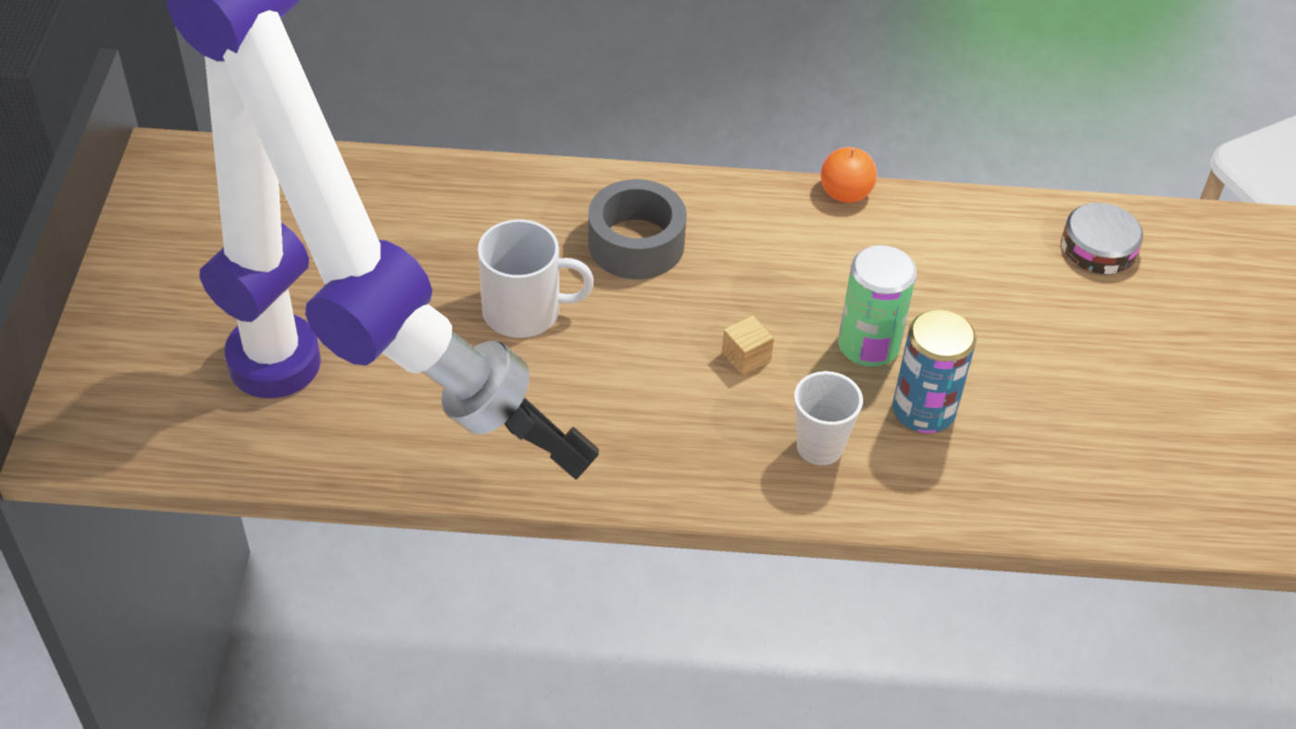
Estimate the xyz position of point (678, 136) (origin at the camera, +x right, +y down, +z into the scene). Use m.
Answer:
(0.059, -0.447, 3.341)

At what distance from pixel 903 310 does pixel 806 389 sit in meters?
0.137

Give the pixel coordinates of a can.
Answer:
(877, 305)

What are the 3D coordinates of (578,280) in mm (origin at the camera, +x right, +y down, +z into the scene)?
(-76, -91, 1855)

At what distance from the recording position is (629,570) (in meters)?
2.688

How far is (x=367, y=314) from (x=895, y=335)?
621 millimetres

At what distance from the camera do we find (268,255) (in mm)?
1606

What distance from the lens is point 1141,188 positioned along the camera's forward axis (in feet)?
10.782

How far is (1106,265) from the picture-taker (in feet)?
6.132

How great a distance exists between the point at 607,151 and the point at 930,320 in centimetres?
171.7

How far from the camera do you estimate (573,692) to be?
254.5 cm

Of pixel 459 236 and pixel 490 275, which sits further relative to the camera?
pixel 459 236

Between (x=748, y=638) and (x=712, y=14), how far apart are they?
1513 millimetres

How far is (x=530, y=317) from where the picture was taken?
5.835 ft

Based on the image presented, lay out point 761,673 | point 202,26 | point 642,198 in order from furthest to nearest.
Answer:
point 761,673
point 642,198
point 202,26

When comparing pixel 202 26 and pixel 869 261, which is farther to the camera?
pixel 869 261

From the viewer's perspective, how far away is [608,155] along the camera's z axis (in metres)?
3.299

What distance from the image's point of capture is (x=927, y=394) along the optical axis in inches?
66.24
